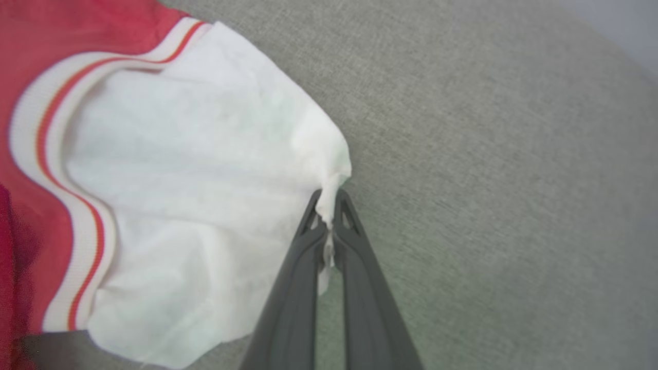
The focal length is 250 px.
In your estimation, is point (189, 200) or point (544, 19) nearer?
point (189, 200)

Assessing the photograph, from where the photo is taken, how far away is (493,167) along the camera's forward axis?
122 mm

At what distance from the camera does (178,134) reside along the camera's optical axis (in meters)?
0.10

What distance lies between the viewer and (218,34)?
107 mm

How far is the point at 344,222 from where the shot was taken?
90 millimetres

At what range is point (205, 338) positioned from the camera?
3.67 inches

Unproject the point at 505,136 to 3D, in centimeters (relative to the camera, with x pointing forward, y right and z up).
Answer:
(12.5, 9.0, 2.3)

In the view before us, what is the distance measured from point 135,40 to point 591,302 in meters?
0.25

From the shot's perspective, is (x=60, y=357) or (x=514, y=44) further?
(x=514, y=44)

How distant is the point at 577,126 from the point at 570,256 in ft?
0.23

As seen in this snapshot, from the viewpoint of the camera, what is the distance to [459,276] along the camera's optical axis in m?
0.11

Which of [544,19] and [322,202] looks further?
[544,19]

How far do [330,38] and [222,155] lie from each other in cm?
7.6

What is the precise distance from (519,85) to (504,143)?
0.04m

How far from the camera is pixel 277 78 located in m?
0.11

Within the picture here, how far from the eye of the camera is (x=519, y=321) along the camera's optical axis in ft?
0.38

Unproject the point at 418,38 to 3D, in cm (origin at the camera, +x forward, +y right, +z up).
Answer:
(12.7, 4.6, 7.4)

